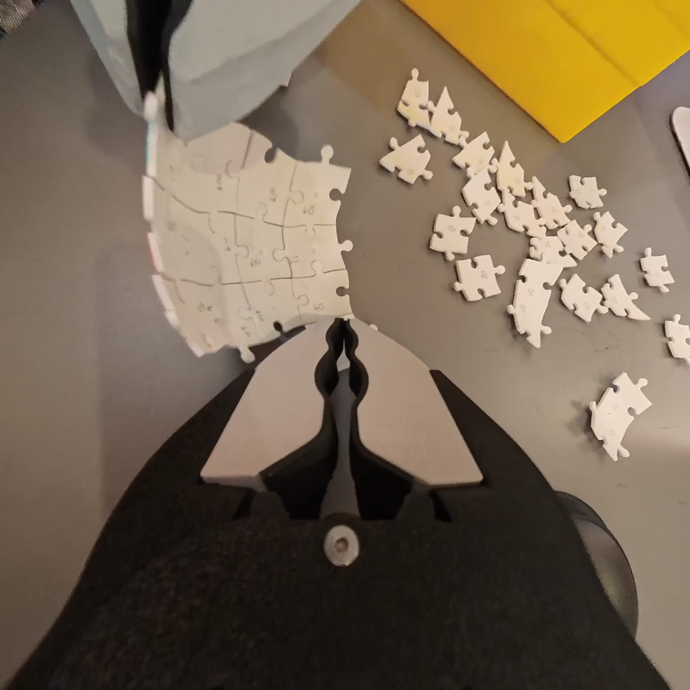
<question>At what distance from the camera does the surface at column 157, row 407 appear? (in cm) Just the number.</question>
<answer>12.5</answer>
<question>So how far away from us is the table located at column 74, row 373 in this picture? (in cm) Just the number.</question>
<answer>12.0</answer>
<question>What is the distance between the camera and the surface at column 683, row 290? (in cm) Just the number.</question>
<answer>24.2</answer>
<question>Which is farther out, the surface at column 179, row 477 or the surface at column 1, row 484?</question>
<answer>surface at column 1, row 484</answer>
<question>Guess how far the surface at column 105, row 277 is from the lens. (in cm) Just the number.</question>
<answer>13.0</answer>
<question>What's the range from the camera to the surface at column 200, row 286? (in cm) Just the number.</question>
<answer>9.7</answer>
